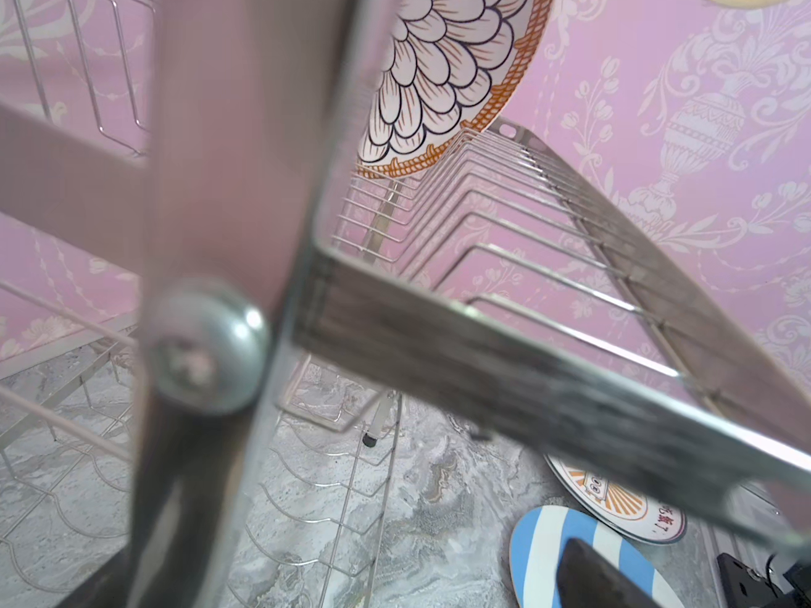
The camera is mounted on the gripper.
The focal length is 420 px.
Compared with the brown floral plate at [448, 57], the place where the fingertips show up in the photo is lower.
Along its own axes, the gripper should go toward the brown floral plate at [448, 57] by 55 mm to the right and 109 mm up.
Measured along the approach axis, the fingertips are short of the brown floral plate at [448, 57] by 224 mm.
